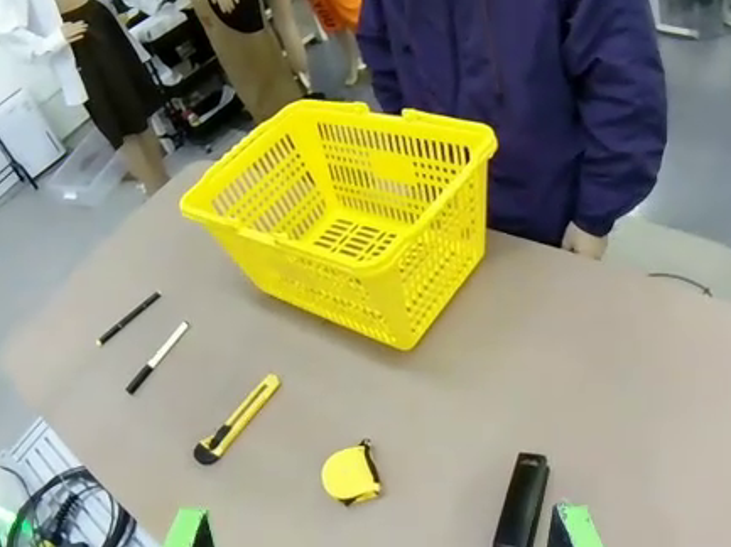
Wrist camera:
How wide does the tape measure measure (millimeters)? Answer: 58
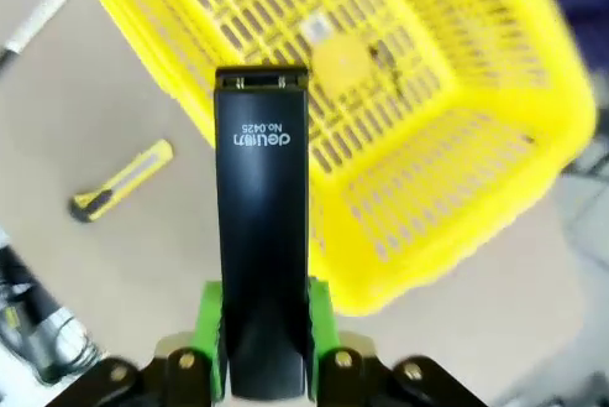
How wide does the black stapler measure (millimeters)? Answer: 24
